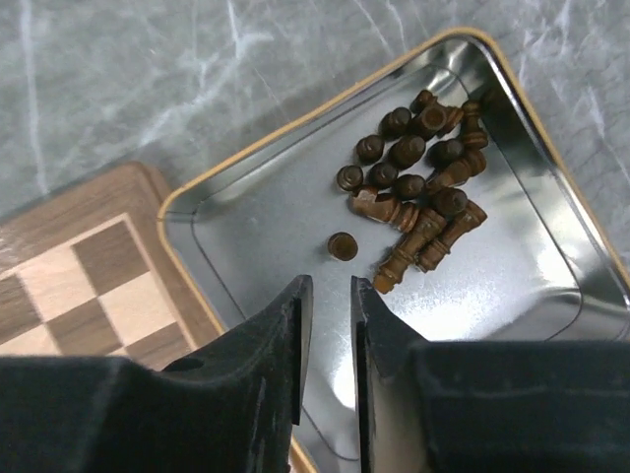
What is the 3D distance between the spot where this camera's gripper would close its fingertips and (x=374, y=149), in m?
0.103

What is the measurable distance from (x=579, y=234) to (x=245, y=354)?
0.205 m

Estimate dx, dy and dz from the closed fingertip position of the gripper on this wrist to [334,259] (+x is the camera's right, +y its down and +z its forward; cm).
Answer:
(0.6, -0.4, 10.5)

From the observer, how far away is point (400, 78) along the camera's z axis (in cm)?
24.4

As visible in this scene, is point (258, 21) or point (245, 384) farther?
point (258, 21)

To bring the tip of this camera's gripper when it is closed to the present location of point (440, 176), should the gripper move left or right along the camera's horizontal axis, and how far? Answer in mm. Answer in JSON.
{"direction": "right", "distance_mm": 62}

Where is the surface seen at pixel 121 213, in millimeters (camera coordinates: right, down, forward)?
(-101, -12, 232)

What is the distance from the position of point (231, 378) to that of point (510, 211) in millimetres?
231

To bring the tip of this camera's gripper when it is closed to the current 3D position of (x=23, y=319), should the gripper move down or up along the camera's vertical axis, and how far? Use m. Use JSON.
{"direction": "down", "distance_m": 0.026}

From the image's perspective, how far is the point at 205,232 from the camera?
0.253 metres

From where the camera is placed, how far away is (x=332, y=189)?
25.3cm

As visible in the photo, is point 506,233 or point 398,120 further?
point 506,233

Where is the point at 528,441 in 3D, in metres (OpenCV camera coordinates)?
(0.015, 0.014, 0.029)

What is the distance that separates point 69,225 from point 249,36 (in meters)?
0.145

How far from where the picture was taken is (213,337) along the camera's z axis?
0.761ft

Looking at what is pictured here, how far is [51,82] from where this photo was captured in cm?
25.5

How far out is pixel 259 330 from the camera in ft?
0.326

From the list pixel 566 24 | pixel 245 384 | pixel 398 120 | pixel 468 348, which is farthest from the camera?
pixel 566 24

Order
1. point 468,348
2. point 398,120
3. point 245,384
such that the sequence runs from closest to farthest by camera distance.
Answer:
point 468,348 → point 245,384 → point 398,120

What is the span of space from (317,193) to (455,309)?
0.358 ft

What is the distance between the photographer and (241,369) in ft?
0.247

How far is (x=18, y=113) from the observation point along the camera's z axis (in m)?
0.256

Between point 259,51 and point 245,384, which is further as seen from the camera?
point 259,51

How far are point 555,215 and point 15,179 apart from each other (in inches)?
12.26

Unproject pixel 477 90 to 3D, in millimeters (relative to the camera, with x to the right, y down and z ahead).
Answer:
(93, -84, 237)

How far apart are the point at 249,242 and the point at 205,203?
3.4cm

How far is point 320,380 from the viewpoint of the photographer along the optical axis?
0.842ft
